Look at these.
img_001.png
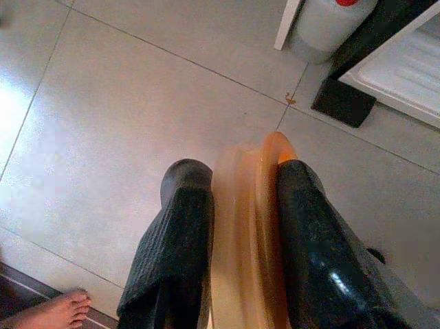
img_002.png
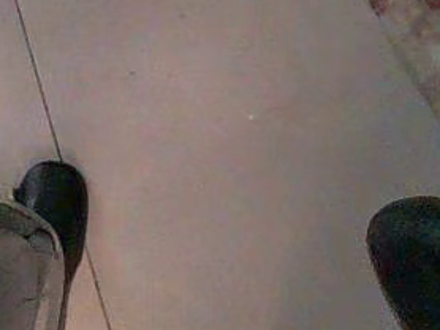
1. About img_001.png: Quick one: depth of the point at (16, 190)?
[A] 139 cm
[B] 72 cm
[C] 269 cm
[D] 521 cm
B
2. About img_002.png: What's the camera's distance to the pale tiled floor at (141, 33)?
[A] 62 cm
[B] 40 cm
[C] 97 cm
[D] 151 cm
A
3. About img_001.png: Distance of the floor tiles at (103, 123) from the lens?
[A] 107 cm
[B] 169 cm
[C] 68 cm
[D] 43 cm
C
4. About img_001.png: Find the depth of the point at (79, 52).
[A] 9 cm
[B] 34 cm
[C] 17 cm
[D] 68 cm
D
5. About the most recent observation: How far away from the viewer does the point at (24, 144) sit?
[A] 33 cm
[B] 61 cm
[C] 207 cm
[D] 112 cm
B
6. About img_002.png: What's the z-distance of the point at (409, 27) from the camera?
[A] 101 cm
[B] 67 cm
B
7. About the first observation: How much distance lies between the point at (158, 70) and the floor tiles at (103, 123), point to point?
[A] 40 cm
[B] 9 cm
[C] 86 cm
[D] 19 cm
D
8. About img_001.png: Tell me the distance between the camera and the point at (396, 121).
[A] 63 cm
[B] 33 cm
A
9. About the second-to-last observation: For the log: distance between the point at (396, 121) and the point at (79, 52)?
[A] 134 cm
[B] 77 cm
B
